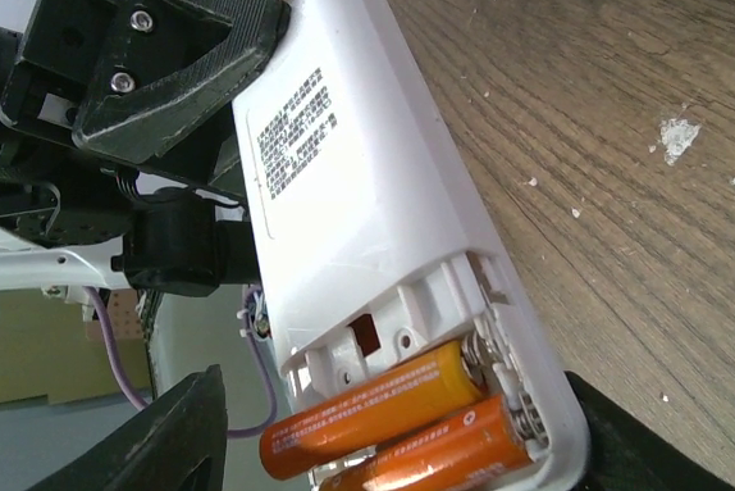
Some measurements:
Operator: Tell me the gap between the fingertips and the thin orange cylindrical battery located at column 411, row 395.
[A] 0.3 inches
[B] 0.2 inches
[C] 0.7 inches
Robot: C
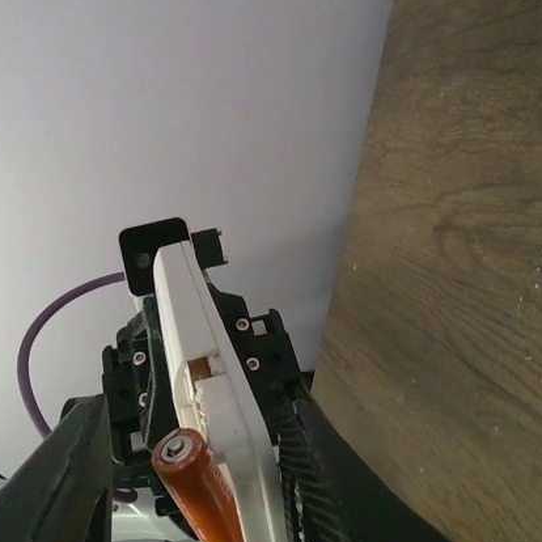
Operator: Tell me the gap between the fingertips and the thin orange cylindrical battery.
[A] 0.4 inches
[B] 0.9 inches
Robot: A
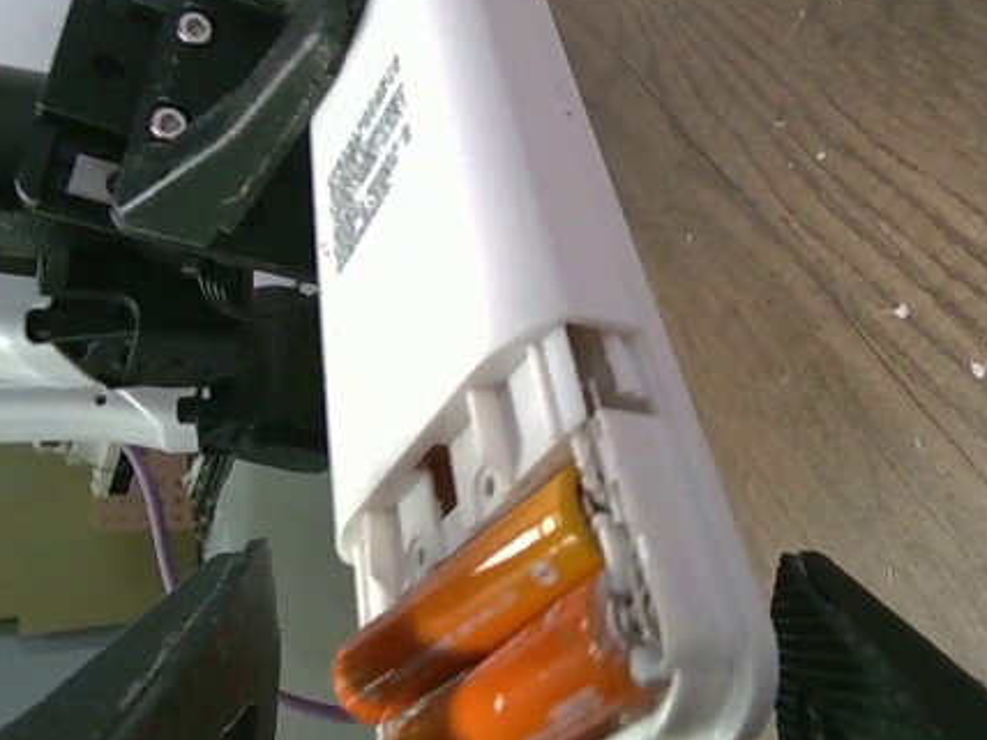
Operator: Tell me the gap between the fingertips and the thin orange cylindrical battery located at column 536, row 552.
Robot: 0.8 inches
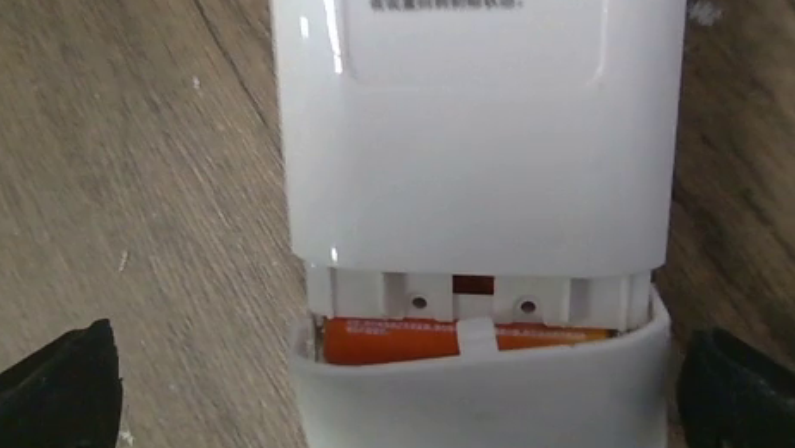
Operator: Tell me the gap between the fingertips and the thin orange cylindrical battery.
[A] 0.5 inches
[B] 0.9 inches
Robot: A
